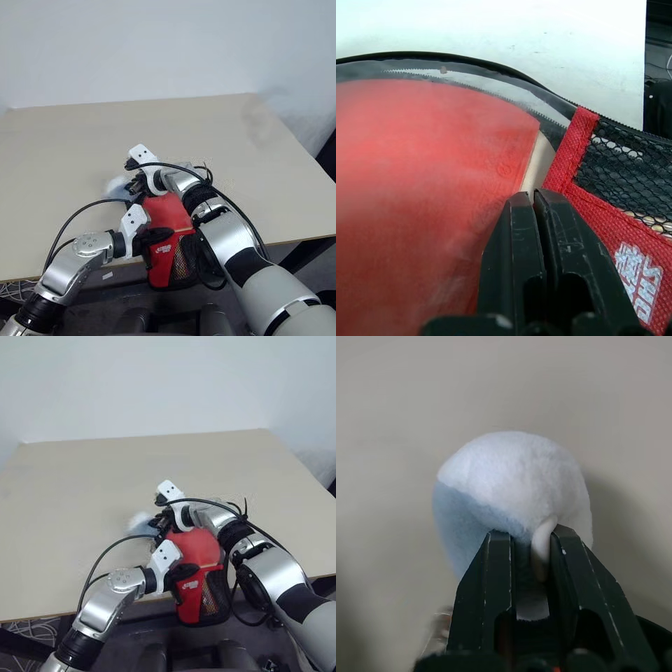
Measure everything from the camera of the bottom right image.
Nearer to camera: point column 454, row 618, or the white-blue fluffy ball located at column 511, row 494? Point column 454, row 618.
Let me know the depth of point column 368, row 637. About 148 mm.
Can you tell how far point column 538, row 453 is from the camera? About 93 mm.
What is the Euclidean distance between the white-blue fluffy ball located at column 511, row 494 and point column 454, row 618? About 39 mm.
Estimate the camera's range to point column 572, row 644. About 64 mm.
Need depth of point column 572, row 574 from the camera. About 67 mm.
